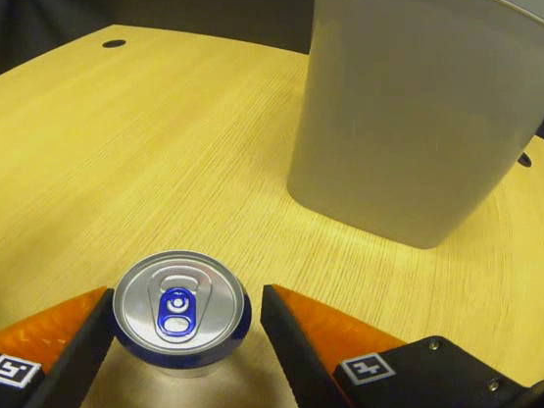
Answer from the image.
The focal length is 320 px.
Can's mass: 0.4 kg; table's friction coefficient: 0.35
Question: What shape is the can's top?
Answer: Round

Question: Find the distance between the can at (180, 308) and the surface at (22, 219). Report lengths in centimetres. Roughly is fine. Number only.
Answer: 22

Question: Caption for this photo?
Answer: Gripper reaching for a drink can

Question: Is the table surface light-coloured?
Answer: Yes, it is.

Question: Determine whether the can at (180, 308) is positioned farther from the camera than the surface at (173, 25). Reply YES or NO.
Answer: NO

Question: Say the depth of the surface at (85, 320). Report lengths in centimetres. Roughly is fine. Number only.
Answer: 10

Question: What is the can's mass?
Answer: The can's mass is 0.4 kg.

